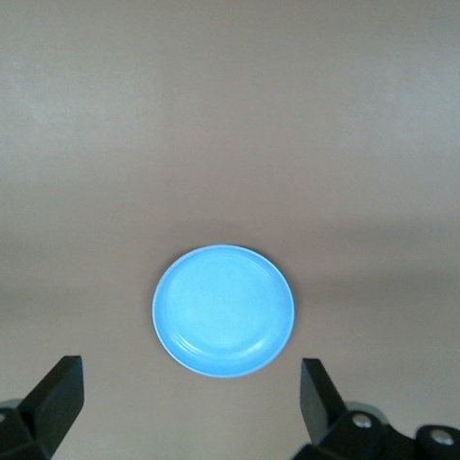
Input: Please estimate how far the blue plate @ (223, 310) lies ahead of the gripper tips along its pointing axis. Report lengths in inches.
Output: 14.2
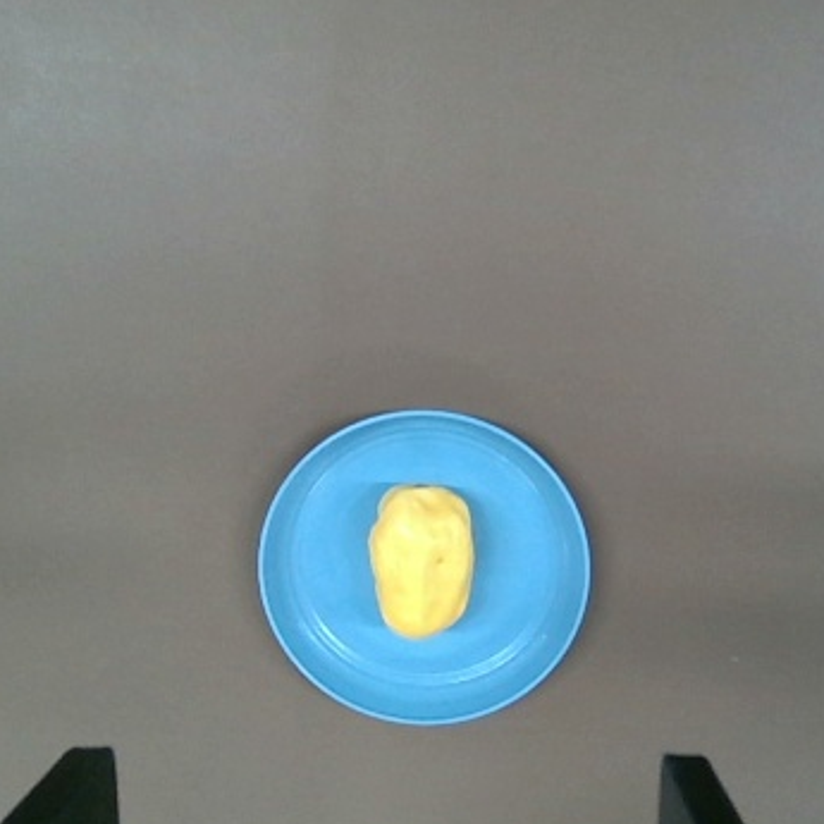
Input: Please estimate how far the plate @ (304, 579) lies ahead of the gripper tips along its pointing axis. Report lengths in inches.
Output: 15.8
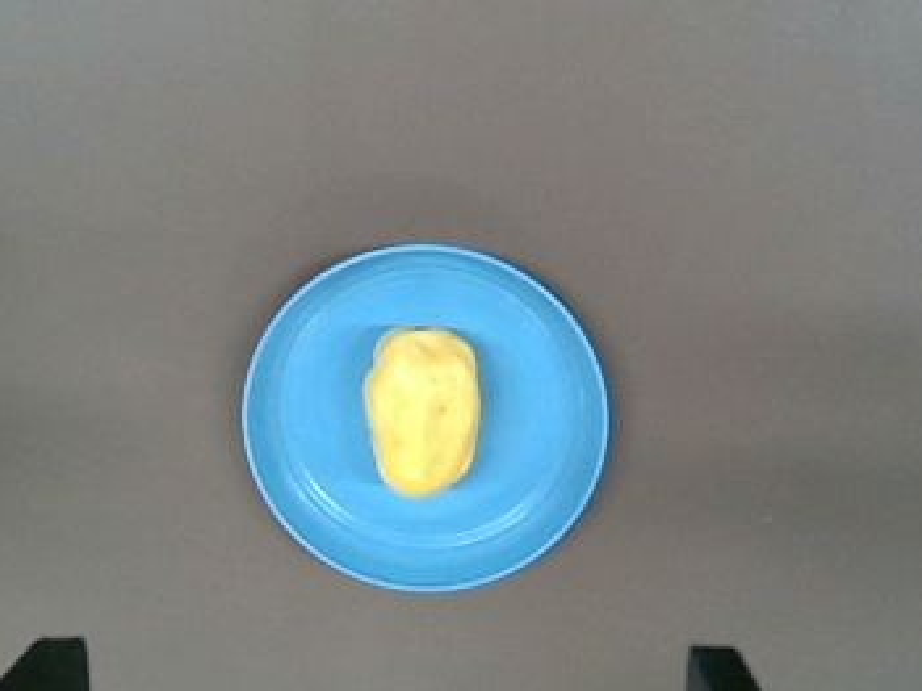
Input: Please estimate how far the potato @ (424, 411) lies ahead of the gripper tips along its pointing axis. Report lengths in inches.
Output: 13.7
